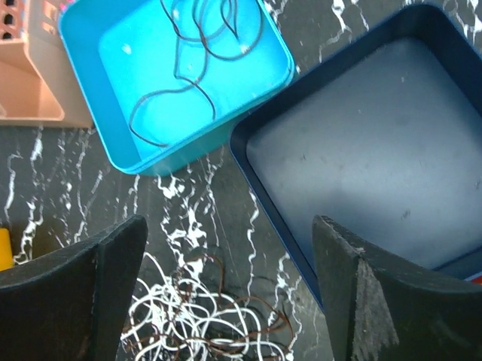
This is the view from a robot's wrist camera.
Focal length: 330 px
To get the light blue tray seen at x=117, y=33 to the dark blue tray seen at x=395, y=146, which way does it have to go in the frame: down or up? Down.
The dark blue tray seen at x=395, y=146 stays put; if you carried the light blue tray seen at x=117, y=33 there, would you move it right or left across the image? Right.
